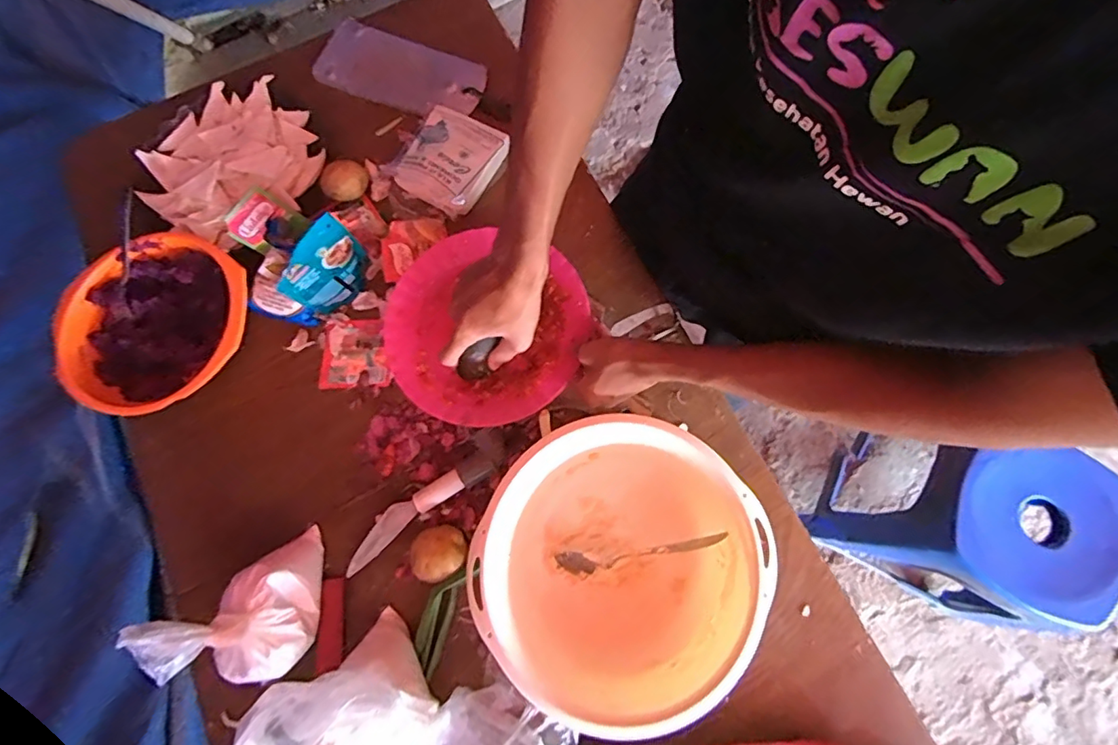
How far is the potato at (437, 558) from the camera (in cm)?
53.4
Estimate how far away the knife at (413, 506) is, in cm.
55.7
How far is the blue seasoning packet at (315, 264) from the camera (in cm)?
58.9
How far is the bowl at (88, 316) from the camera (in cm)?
60.0
